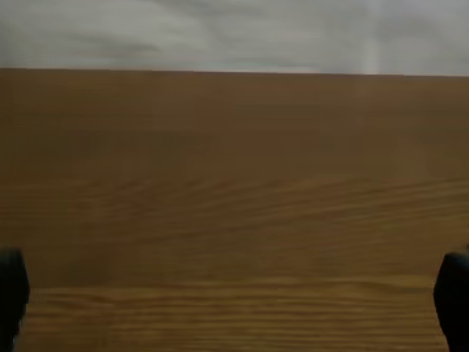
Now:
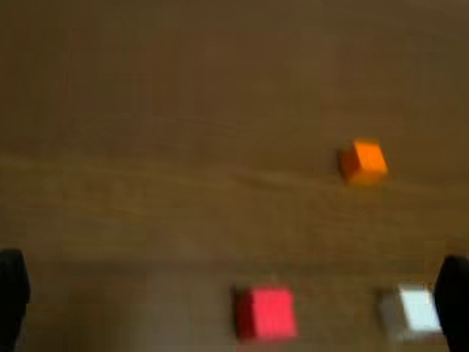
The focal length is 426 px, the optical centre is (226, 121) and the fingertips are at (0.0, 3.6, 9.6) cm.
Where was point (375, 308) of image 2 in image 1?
out of view
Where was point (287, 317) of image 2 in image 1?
out of view
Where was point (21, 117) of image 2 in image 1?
[145, 254]
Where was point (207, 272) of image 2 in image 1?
out of view
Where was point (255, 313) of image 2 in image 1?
out of view
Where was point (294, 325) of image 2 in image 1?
out of view
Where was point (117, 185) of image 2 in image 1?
[242, 304]
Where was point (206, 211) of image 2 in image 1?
[340, 321]
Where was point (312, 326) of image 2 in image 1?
out of view
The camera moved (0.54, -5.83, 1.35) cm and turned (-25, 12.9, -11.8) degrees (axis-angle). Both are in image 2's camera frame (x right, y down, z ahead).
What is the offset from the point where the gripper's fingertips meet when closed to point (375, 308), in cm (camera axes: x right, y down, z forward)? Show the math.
In image 1: out of view, so can't triangulate
Depth by eye ≈ 30.2 cm
Right of the camera = (x - centre x) · depth / focal length = (375 - 226) · 30.2 / 426 = 10.6 cm
Down from the camera = (y - centre y) · depth / focal length = (308 - 121) · 30.2 / 426 = 13.3 cm
Offset = (right, down, depth) - fingertips = (10.6, 13.3, 30.2) - (0.0, 3.6, 9.6) = (10.6, 9.7, 20.6) cm
Between the fingers? no
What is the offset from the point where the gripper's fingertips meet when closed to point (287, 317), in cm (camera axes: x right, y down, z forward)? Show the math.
In image 1: out of view, so can't triangulate
Depth by eye ≈ 26.1 cm
Right of the camera = (x - centre x) · depth / focal length = (287 - 226) · 26.1 / 426 = 3.7 cm
Down from the camera = (y - centre y) · depth / focal length = (317 - 121) · 26.1 / 426 = 12.0 cm
Offset = (right, down, depth) - fingertips = (3.7, 12.0, 26.1) - (0.0, 3.6, 9.6) = (3.7, 8.4, 16.5) cm
Between the fingers? no
